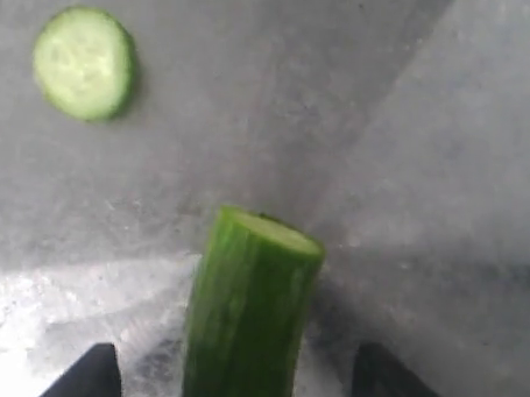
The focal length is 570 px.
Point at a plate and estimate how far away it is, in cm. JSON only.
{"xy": [465, 154], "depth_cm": 13.5}
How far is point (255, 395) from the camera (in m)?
0.112
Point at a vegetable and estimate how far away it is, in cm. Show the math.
Location: (248, 305)
Edges: (182, 369), (292, 381)
Span in the image = sqrt((292 - 182)**2 + (381 - 369)**2) = 111 px
Physical span ~ 2.3 cm
Depth = focal length * physical span / span in the image = 570 * 2.3 / 111 = 11.8 cm
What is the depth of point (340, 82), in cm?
13.5
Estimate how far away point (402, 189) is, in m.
0.135
